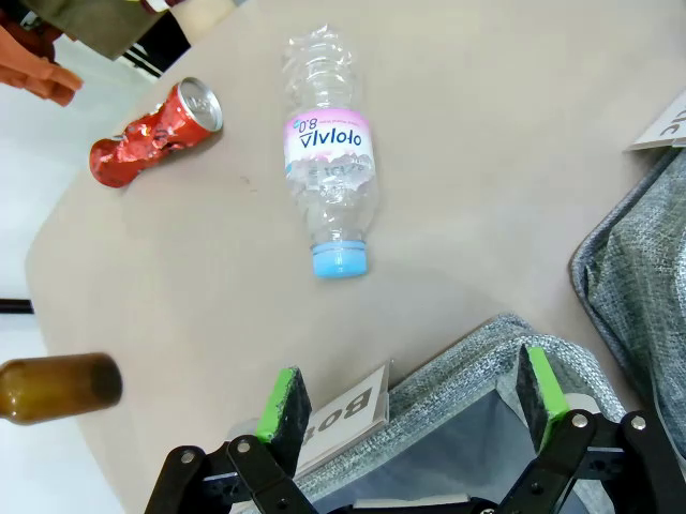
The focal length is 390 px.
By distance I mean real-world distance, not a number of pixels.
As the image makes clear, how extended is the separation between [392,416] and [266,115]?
9.27 inches

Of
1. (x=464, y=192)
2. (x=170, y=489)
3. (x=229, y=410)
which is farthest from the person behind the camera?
(x=229, y=410)

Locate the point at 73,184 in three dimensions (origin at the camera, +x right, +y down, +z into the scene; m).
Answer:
(-0.301, -0.087, 0.354)

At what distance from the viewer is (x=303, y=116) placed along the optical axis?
228 mm

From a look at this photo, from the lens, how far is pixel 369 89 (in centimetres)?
26.6

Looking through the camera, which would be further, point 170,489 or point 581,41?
point 581,41

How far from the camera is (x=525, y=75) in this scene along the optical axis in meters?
0.23

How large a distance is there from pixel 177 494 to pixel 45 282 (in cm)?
41.4

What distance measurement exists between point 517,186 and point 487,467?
182 millimetres

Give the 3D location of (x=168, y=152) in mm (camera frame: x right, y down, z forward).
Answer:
(-145, -91, 291)

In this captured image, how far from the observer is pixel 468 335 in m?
0.23

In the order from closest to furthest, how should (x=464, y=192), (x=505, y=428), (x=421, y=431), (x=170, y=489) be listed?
(x=170, y=489), (x=421, y=431), (x=505, y=428), (x=464, y=192)

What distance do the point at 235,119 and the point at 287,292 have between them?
150mm

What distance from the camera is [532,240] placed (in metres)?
0.23

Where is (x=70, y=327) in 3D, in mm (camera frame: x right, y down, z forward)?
(-289, 68, 335)

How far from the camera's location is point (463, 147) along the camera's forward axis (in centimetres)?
24.4

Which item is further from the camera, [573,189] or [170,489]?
[573,189]

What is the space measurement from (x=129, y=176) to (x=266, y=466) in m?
0.31

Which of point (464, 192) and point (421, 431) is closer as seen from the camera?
point (421, 431)

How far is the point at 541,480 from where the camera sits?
0.07 meters

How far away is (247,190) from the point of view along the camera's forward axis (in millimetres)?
285

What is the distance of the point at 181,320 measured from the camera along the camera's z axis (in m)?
0.29

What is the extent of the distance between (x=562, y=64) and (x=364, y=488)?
1.092 ft
